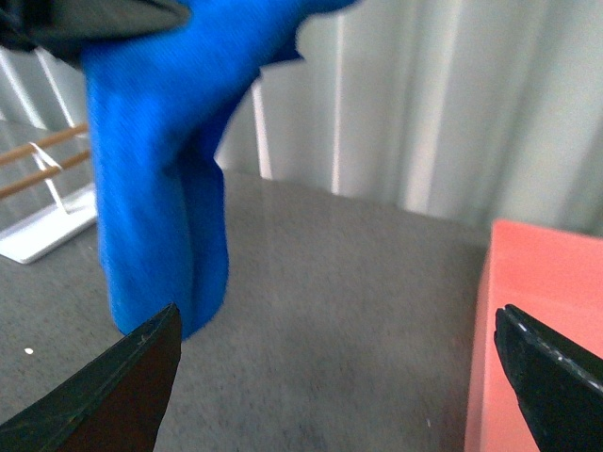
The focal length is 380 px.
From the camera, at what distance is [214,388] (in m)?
0.399

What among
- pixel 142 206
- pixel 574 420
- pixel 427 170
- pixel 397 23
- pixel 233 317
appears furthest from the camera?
pixel 427 170

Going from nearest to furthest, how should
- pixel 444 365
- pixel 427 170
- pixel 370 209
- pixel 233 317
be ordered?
pixel 444 365 < pixel 233 317 < pixel 427 170 < pixel 370 209

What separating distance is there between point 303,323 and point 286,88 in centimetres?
41.7

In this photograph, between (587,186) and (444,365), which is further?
(587,186)

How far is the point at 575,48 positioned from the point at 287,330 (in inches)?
19.19

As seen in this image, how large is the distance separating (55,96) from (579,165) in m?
1.122

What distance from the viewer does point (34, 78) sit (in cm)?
92.4

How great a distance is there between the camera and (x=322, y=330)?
0.461 metres

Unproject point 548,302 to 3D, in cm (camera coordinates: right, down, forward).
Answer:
(31.9, 9.3, 48.1)

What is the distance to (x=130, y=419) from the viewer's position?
0.077 meters

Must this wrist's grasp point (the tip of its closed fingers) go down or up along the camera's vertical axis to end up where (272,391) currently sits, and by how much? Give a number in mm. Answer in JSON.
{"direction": "down", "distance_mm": 148}

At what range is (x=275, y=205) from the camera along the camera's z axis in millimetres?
704

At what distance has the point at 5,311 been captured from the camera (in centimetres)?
49.4

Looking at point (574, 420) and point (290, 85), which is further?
point (290, 85)

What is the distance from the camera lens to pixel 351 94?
602mm

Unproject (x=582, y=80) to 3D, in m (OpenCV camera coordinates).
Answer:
(0.348, -0.186, 0.460)

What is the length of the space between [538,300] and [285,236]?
371 millimetres

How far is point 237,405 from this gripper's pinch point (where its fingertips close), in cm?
33.2

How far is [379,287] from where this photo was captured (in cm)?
51.7

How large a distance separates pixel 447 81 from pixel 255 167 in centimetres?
43.4

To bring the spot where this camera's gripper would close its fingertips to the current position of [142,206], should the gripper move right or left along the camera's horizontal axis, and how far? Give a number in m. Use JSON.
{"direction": "left", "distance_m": 0.083}

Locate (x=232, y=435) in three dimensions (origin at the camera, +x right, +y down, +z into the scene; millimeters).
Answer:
(-67, 197, 357)

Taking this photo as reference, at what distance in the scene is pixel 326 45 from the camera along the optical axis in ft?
1.981

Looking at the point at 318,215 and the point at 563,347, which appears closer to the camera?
the point at 563,347

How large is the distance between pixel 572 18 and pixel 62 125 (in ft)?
3.643

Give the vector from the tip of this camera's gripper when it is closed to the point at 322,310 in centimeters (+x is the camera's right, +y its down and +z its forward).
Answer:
(1.9, 8.1, 38.7)
